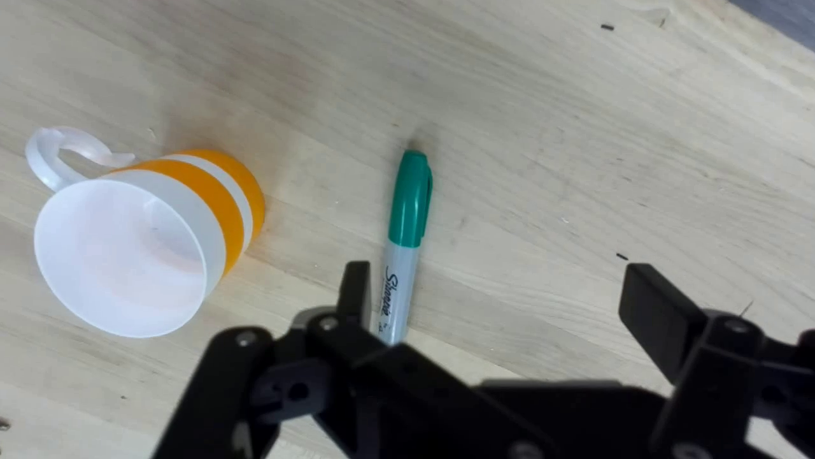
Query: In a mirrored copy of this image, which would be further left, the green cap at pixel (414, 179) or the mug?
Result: the green cap
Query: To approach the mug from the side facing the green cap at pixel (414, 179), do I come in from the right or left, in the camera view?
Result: right
